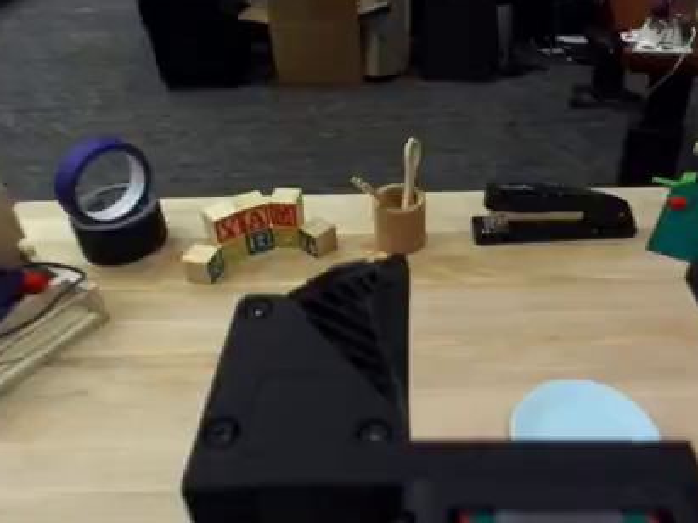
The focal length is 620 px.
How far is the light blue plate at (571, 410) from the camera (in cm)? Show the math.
True size ≈ 10.4 cm
Edges: (513, 410), (642, 410)
Apparent size = 642 − 513 = 129 px
Distance from the camera = focal length × true size ÷ apparent size = 620 × 10.4 ÷ 129 = 50.0 cm
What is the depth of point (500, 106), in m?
3.106
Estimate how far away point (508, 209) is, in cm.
67.8
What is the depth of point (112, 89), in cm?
339.0
